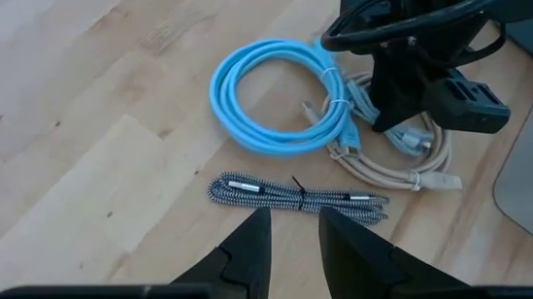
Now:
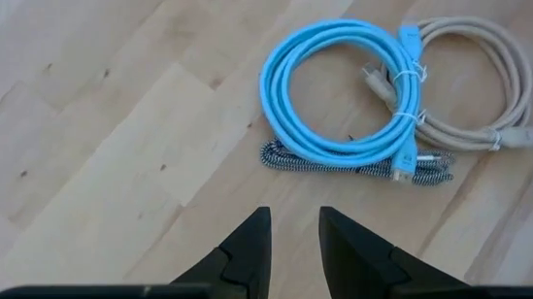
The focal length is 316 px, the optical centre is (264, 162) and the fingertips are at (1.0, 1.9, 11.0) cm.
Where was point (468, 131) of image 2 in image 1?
[393, 171]
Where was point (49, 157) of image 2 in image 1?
out of view
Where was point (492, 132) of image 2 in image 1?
[413, 173]
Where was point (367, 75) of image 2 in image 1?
[306, 109]
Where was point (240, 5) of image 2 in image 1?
[190, 64]
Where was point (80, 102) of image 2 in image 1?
[27, 152]
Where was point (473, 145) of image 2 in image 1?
[397, 183]
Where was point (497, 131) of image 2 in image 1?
[418, 173]
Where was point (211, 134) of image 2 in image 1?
[158, 181]
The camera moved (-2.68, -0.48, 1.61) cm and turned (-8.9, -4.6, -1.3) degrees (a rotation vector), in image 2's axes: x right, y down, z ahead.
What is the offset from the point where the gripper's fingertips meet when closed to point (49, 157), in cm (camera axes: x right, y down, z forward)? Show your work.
In image 1: out of view, so can't triangulate
Depth by eye: about 27.0 cm
Right of the camera: about -18.7 cm
Down from the camera: about -0.4 cm
Offset = (right, down, depth) - fingertips = (-18.7, -0.4, 27.0) - (1.0, 1.9, 11.0) = (-19.7, -2.3, 16.0) cm
Between the fingers? no
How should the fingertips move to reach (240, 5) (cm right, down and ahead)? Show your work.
In image 1: (190, 64)
Lens distortion: small
With the camera's turn undone = (190, 64) rotated by (8.9, 4.6, 1.3) degrees = (215, 8)
Parallax in x = 215 - 240 = -25 px
Pixels from centre = 215 - 264 = -49 px
Depth = (focal length * move right - pixels from centre * move ahead) / parallax = (316 * (-2.68) - (-49) * 1.61) / (-25) = (-846.88 - (-78.89)) / (-25) = -767.99 / (-25) = 30.7 cm
Right of the camera: about -2.4 cm
Down from the camera: about -15.4 cm
Offset = (right, down, depth) - fingertips = (-2.4, -15.4, 30.7) - (1.0, 1.9, 11.0) = (-3.4, -17.3, 19.7) cm
Between the fingers? no
